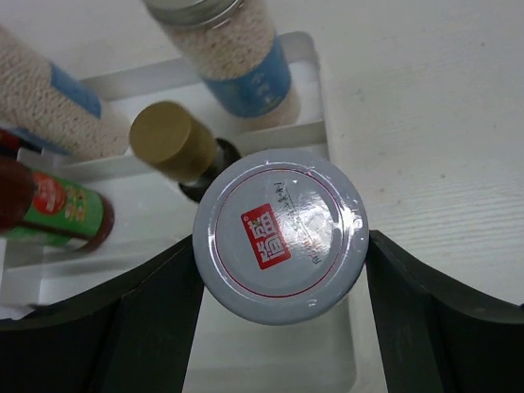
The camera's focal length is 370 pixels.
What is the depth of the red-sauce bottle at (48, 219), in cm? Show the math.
Physical size ≈ 4.8 cm
Edges: (45, 244), (56, 177)
Size in the image = √((56 − 45)² + (244 − 177)²) = 68 px
Distance from the camera = focal length × physical size / size in the image = 370 × 4.8 / 68 = 26.1 cm
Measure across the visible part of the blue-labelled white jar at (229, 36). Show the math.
Physical size ≈ 5.4 cm
Edges: (183, 54), (271, 21)
Size in the image = √((271 − 183)² + (54 − 21)²) = 94 px
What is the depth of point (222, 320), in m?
0.274
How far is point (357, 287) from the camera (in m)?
0.262
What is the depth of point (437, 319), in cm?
7.1
